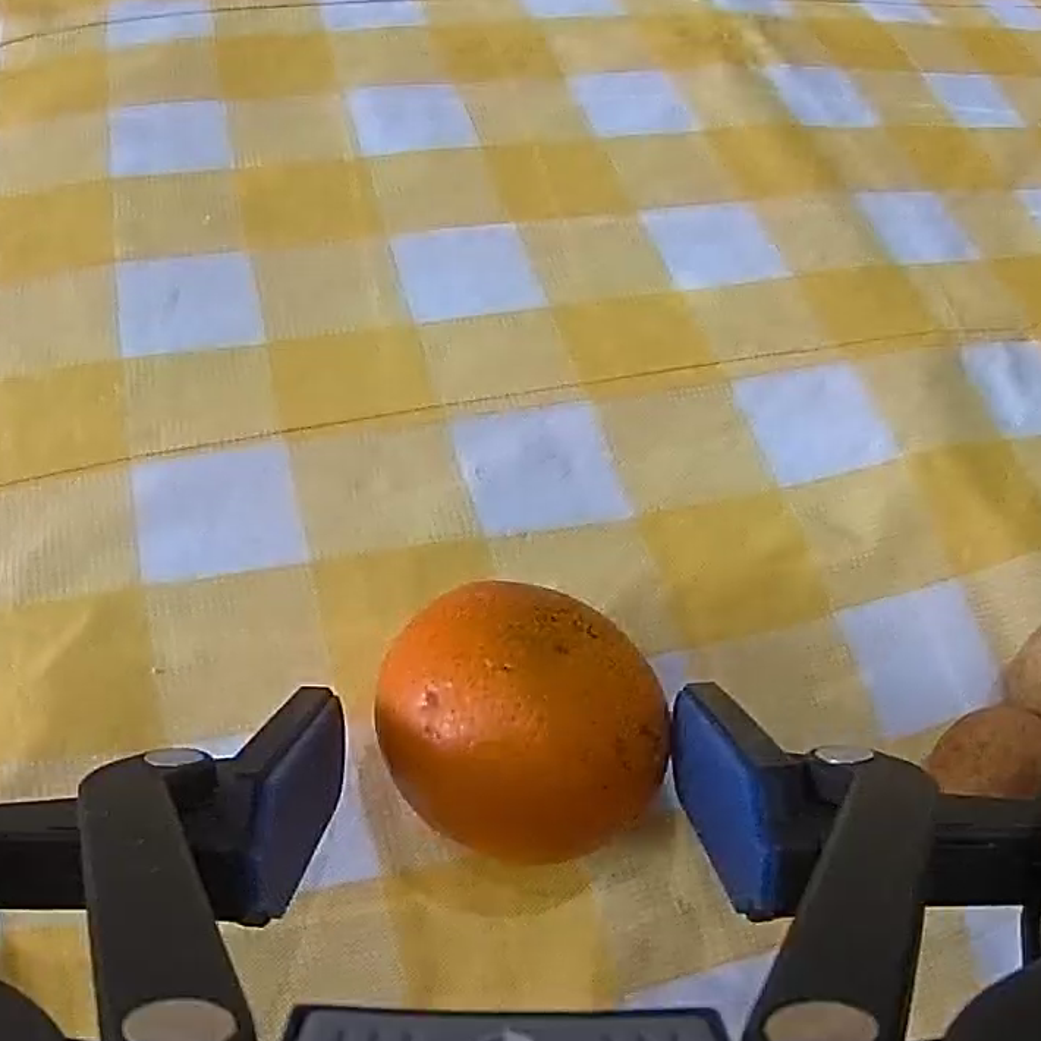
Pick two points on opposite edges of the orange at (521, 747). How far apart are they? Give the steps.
Physical size ≈ 3.9 cm
Edge pixels: (521, 582), (521, 864)
Size in pixels = 864 - 582 = 282 px
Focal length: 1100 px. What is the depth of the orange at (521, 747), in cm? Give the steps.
Distance = focal length * physical size / size in pixels = 1100 * 3.9 / 282 = 15.2 cm
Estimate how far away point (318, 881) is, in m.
0.16
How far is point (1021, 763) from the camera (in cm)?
16.5
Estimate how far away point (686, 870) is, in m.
0.17
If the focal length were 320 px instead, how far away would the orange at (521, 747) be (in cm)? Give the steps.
Distance = focal length * physical size / size in pixels = 320 * 3.9 / 282 = 4.4 cm
